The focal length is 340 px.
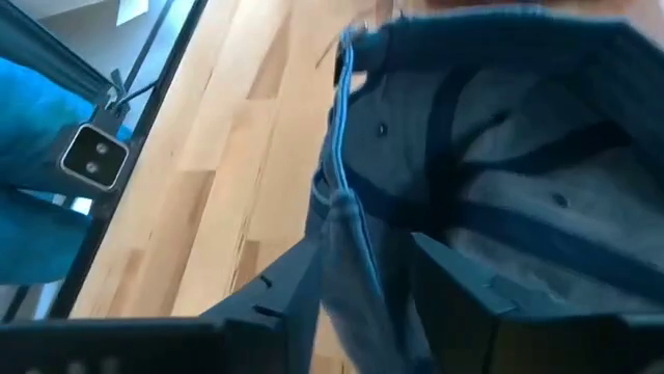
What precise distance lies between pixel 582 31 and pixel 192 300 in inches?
10.20

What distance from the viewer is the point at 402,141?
0.15 m

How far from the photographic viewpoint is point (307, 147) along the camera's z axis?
25.6cm

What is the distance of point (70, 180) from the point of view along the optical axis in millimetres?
267

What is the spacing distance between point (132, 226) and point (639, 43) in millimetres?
337

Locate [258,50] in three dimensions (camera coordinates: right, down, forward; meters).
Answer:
(-0.077, -0.138, 0.332)

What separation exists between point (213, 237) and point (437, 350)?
7.87 inches

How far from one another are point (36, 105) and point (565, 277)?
65.0cm

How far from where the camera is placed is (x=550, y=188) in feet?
0.54

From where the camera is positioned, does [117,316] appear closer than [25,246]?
Yes

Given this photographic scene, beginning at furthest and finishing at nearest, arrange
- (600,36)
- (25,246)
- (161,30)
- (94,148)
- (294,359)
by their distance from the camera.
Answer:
(161,30)
(25,246)
(94,148)
(600,36)
(294,359)

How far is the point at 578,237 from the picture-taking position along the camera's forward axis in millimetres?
153

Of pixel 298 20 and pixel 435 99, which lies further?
pixel 298 20

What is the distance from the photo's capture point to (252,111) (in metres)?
0.29

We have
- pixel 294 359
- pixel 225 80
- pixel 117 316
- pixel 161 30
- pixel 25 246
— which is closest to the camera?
pixel 294 359

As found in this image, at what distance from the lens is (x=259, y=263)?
22.4 centimetres

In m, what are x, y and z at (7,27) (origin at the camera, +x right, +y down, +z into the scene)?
(-1.659, -0.816, 1.687)

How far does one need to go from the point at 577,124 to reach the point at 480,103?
52 millimetres

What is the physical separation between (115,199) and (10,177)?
35.5 cm

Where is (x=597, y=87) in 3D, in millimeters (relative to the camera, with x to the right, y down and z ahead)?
(121, -47, 155)

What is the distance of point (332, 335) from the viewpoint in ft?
0.62

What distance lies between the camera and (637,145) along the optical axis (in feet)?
0.53

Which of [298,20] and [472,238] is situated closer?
[472,238]
